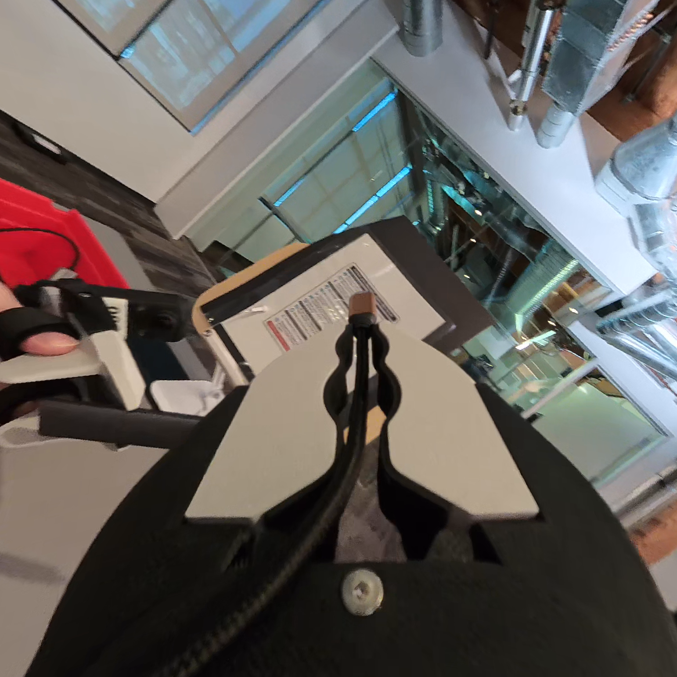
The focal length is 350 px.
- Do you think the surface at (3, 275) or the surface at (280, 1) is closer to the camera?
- The surface at (3, 275)
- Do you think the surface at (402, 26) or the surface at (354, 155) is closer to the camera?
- The surface at (402, 26)
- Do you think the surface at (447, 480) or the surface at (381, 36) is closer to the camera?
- The surface at (447, 480)
